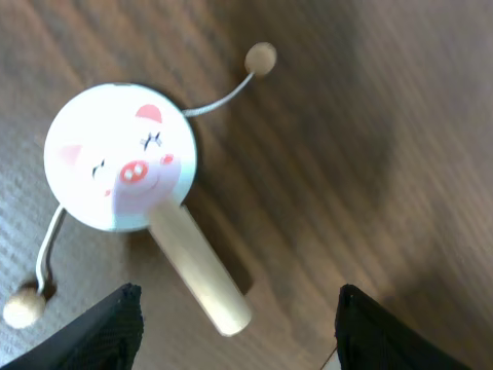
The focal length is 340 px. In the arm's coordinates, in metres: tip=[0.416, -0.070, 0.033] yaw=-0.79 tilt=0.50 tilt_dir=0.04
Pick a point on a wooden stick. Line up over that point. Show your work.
Wooden stick: pixel (175, 230)
Going straight down, the gripper lands at: (201, 267)
Gap right in the image ≈ -0.010 m
Gap up in the image ≈ 0.014 m
Image right, in the arm's axes = (cos(yaw), sin(yaw)) = (cos(-0.79), sin(-0.79)) = (0.704, -0.710)
Image up, in the arm's axes = (-sin(yaw), cos(yaw)) = (0.710, 0.704)
Move = gap right × image right + gap up × image up = -0.010 × (0.704, -0.710) + 0.014 × (0.710, 0.704) = (0.003, 0.017) m
New position = tip + move = (0.416, -0.070) + (0.003, 0.017) = (0.419, -0.053) m
Distance to move = √(0.003² + 0.017²) = 0.017 m
Lined up before moving (within 0.02 m)? 0.017 < 0.02, so yes
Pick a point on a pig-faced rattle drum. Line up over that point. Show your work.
Pig-faced rattle drum: pixel (120, 148)
Going straight down, the gripper lands at: (201, 267)
Gap right in the image ≈ -0.028 m
Gap up in the image ≈ 0.044 m
Image right, in the arm's axes = (cos(yaw), sin(yaw)) = (cos(-0.79), sin(-0.79)) = (0.704, -0.710)
Image up, in the arm's axes = (-sin(yaw), cos(yaw)) = (0.710, 0.704)
Move = gap right × image right + gap up × image up = -0.028 × (0.704, -0.710) + 0.044 × (0.710, 0.704) = (0.012, 0.051) m
New position = tip + move = (0.416, -0.070) + (0.012, 0.051) = (0.428, -0.019) m
Distance to move = √(0.012² + 0.051²) = 0.052 m
Lined up before moving (within 0.02 m)? 0.052 ≥ 0.02, so no
